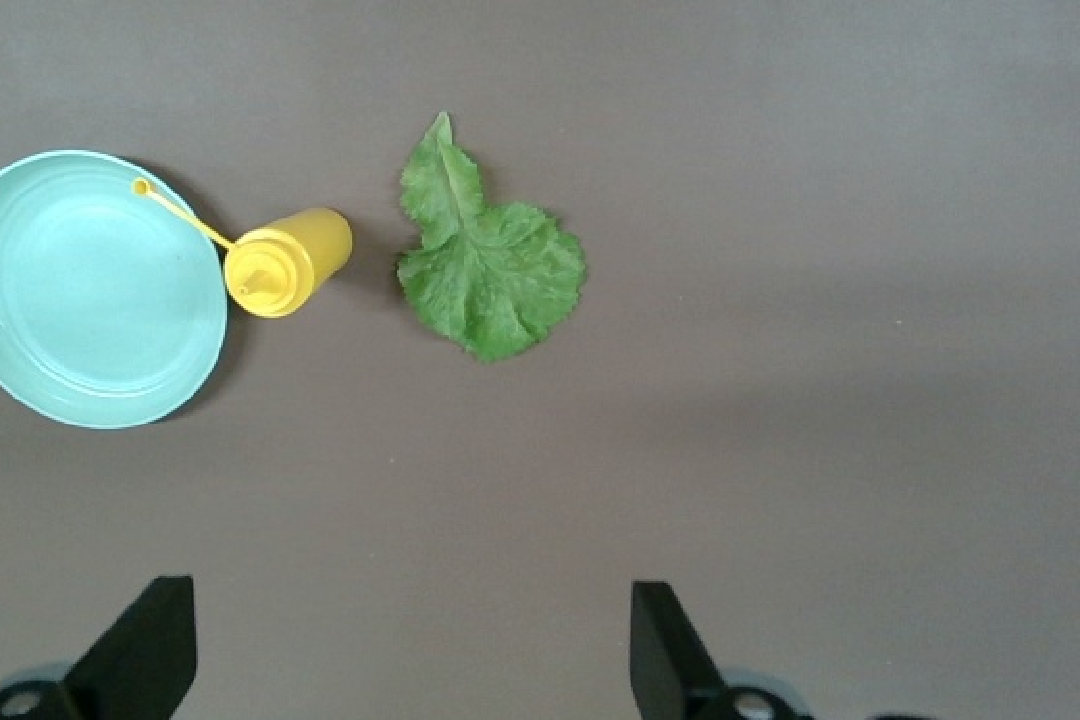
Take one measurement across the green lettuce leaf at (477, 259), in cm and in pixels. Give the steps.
Actual size: about 14.1 cm
Endpoints: (403, 189), (550, 328)
Size in pixels = sqrt((550 - 403)^2 + (328 - 189)^2) = 202 px
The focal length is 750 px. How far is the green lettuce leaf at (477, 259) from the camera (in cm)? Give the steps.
Distance from the camera = focal length * actual size / size in pixels = 750 * 14.1 / 202 = 52.4 cm
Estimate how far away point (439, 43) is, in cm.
49.3
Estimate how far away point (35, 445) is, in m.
0.573
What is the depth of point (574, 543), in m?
0.574
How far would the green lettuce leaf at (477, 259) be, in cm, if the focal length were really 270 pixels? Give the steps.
Distance from the camera = focal length * actual size / size in pixels = 270 * 14.1 / 202 = 18.8 cm
